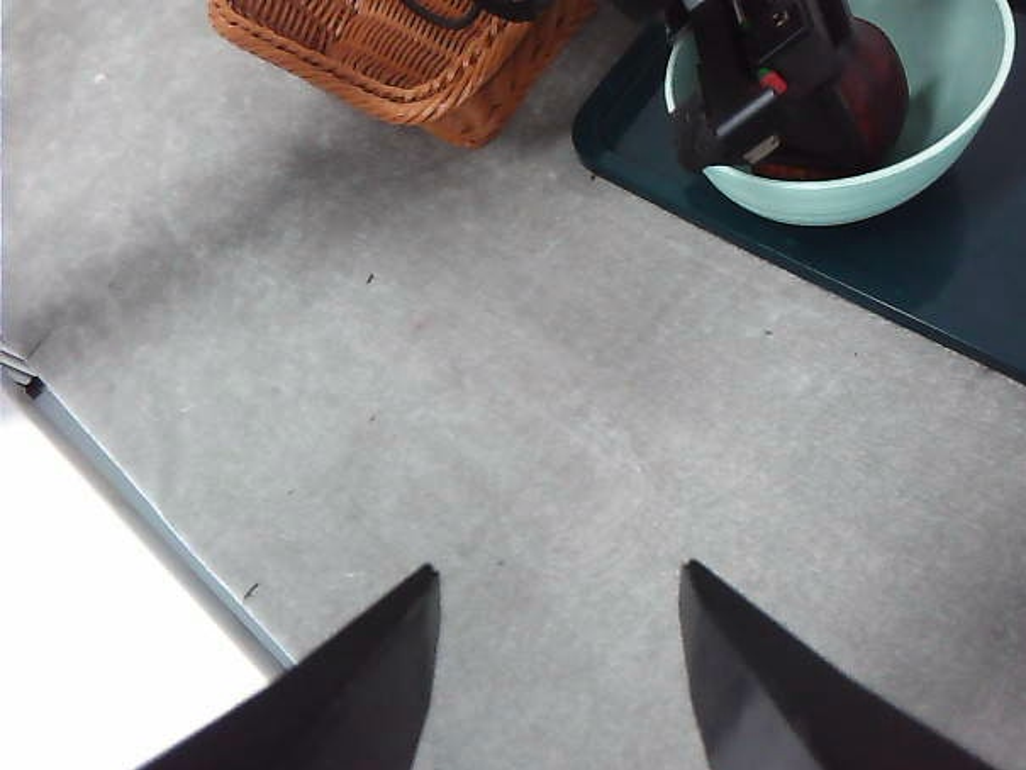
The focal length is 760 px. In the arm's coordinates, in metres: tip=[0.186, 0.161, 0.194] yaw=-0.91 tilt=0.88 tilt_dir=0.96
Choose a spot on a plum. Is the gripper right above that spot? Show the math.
Plum: pixel (865, 77)
Spot straight below the gripper: (718, 692)
Error right in the picture ≈ 0.077 m
Error up in the picture ≈ 0.193 m
Picture right, in the arm's axes = (cos(yaw), sin(yaw)) = (cos(-0.91), sin(-0.91)) = (0.614, -0.790)
Picture up, in the arm's axes = (-sin(yaw), cos(yaw)) = (0.790, 0.614)
Move = error right × picture right + error up × picture up = 0.077 × (0.614, -0.790) + 0.193 × (0.790, 0.614) = (0.200, 0.058) m
Goal = tip + move = (0.186, 0.161) + (0.200, 0.058) = (0.386, 0.219) m
Distance to move = √(0.200² + 0.058²) = 0.208 m
Lined up (within 0.02 m)? 0.208 ≥ 0.02, so no
